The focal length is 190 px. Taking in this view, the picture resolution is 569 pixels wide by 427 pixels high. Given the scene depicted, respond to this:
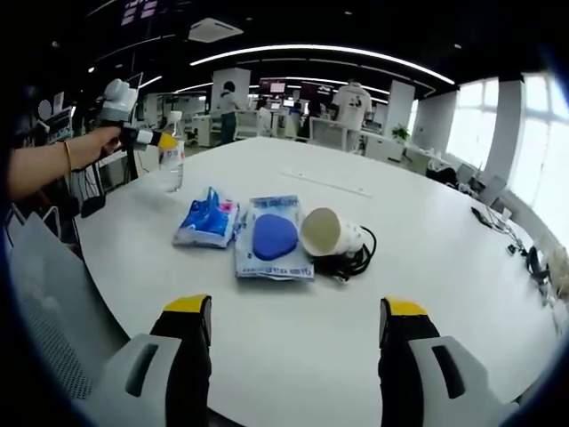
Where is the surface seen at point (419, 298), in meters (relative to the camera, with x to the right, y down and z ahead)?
(0.200, 0.130, 0.227)

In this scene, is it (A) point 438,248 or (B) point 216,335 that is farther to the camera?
(A) point 438,248

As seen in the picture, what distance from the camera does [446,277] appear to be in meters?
0.26

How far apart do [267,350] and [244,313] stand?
5.3cm

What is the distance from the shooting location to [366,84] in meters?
4.42

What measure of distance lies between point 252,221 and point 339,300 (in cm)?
20.8

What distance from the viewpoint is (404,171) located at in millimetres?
907

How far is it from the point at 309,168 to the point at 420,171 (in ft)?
11.06

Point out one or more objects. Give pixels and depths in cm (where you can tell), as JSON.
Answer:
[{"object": "wide white counter", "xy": [427, 267], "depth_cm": 28.8}, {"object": "air-conditioning vent", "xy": [213, 29]}]

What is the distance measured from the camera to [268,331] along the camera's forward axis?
18.2 centimetres

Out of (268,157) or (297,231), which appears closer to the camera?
(297,231)

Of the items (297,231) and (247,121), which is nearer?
(297,231)

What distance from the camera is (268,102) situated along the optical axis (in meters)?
3.24

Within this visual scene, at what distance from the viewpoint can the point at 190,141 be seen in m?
3.96

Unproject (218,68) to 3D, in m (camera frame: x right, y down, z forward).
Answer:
(-2.460, -4.885, 4.340)

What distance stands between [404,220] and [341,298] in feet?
1.06

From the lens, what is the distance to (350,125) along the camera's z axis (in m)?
2.37

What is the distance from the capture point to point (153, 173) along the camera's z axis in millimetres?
534
